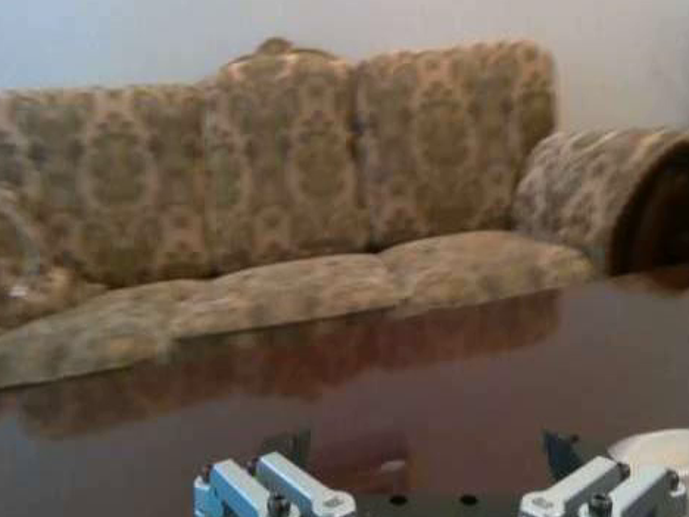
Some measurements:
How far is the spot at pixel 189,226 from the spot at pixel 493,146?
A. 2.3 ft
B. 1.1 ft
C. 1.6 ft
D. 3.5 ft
D.
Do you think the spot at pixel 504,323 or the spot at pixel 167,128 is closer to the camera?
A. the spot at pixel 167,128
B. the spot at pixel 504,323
B.
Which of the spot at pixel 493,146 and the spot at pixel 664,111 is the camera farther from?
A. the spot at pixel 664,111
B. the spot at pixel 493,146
A.
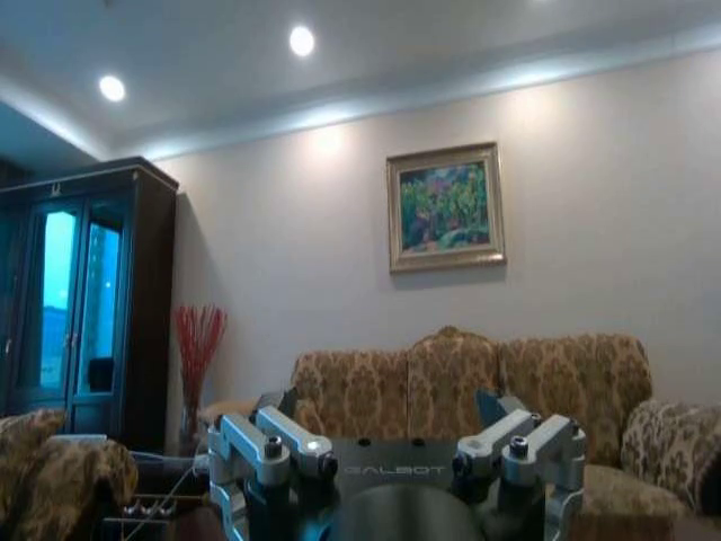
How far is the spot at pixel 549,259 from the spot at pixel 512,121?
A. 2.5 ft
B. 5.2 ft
A.
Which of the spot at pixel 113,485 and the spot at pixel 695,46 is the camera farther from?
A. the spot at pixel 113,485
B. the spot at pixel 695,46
B.
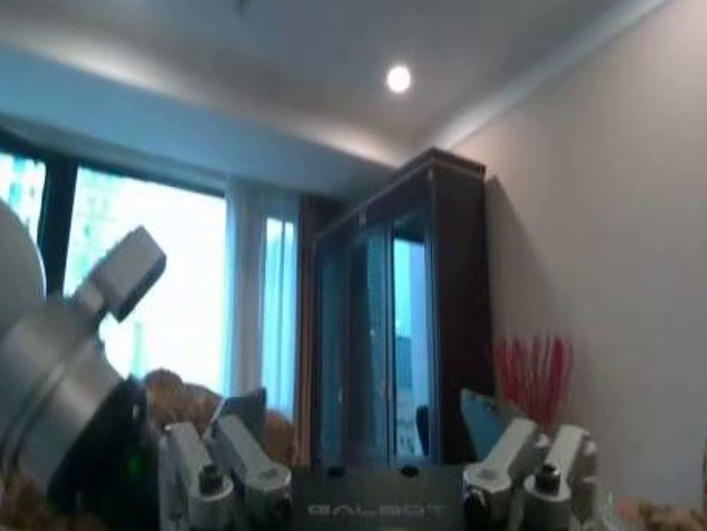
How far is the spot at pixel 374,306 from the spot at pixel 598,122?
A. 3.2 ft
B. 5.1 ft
B.
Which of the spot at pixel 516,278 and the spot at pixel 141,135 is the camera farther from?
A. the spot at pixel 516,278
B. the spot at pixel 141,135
B.
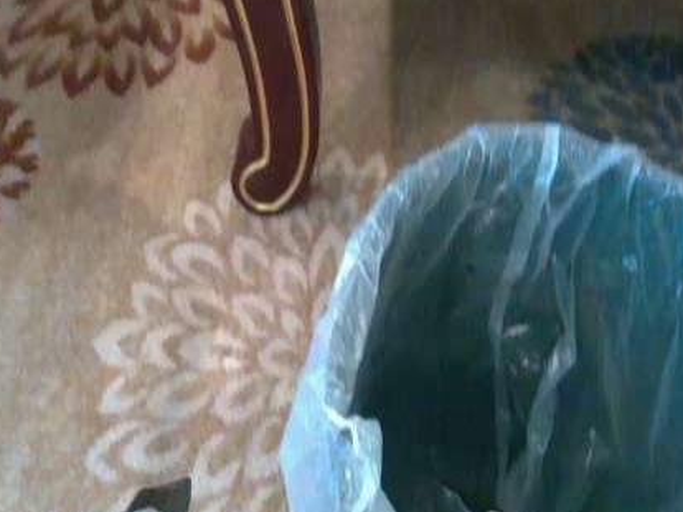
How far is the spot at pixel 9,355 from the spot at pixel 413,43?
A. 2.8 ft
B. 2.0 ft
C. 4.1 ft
B.
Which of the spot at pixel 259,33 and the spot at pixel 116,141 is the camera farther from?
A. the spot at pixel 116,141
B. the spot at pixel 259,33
A.
